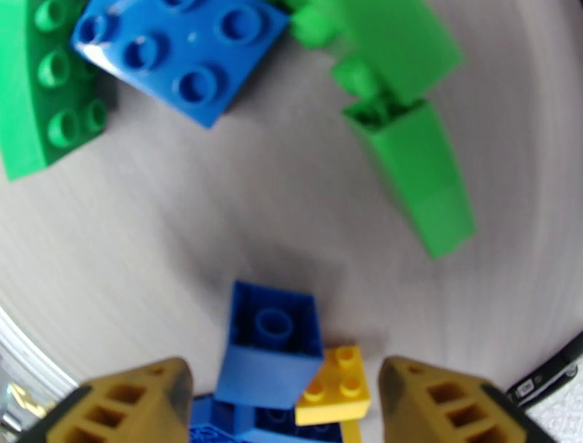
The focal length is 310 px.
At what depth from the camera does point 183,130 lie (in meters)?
0.083

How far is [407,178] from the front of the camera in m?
0.062

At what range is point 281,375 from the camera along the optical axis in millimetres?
92

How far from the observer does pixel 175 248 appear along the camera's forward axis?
10.4 cm

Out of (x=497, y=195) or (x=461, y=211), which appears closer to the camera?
(x=461, y=211)

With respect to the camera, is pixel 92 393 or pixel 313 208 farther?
pixel 313 208

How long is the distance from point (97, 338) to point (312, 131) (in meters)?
0.148

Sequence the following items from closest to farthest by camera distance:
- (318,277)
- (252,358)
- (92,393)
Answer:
(92,393)
(252,358)
(318,277)

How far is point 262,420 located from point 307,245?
0.302 feet

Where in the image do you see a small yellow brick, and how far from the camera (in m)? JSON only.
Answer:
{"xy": [334, 386], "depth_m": 0.115}

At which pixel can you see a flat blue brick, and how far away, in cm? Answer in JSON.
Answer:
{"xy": [181, 50], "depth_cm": 5.6}

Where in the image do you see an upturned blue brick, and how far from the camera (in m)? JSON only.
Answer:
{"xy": [272, 353], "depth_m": 0.087}

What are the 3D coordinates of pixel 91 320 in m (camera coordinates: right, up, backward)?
(-0.100, -0.048, -0.123)

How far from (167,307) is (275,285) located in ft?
0.158

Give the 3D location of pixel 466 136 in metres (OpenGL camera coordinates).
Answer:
(0.061, 0.030, -0.088)

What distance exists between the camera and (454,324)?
5.39 inches

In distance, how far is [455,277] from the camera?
0.391ft

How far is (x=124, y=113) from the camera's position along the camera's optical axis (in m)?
0.078

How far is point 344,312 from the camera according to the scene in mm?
124

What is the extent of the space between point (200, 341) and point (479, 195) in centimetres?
13.5
